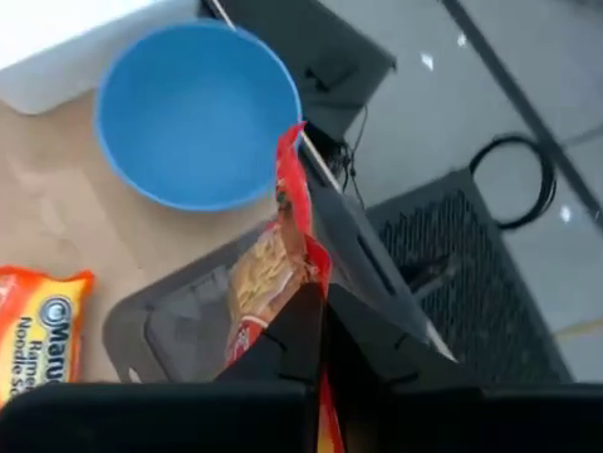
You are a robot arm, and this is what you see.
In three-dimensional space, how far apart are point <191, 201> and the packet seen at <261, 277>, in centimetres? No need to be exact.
It's about 18 cm.

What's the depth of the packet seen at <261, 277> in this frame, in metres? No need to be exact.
Its depth is about 0.14 m.

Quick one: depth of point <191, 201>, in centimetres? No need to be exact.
Looks like 30 cm.

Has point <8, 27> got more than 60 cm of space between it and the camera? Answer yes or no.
no

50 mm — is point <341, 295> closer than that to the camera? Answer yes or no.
no

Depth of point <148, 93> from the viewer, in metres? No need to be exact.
I'd estimate 0.33 m.

